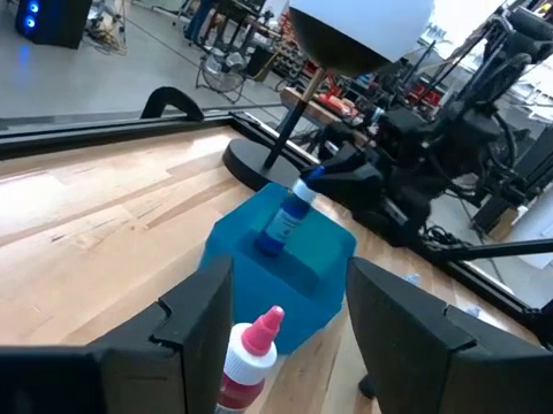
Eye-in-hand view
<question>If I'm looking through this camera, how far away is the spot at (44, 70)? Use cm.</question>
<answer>~266 centimeters</answer>
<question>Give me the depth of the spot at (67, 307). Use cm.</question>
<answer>~25 centimeters</answer>
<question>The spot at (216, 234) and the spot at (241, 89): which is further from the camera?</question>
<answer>The spot at (241, 89)</answer>
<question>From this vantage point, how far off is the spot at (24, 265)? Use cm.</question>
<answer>~26 centimeters</answer>
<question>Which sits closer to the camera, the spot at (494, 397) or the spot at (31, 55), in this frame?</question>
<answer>The spot at (494, 397)</answer>
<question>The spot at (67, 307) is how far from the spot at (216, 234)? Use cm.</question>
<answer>~12 centimeters</answer>
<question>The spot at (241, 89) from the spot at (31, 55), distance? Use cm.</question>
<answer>~247 centimeters</answer>
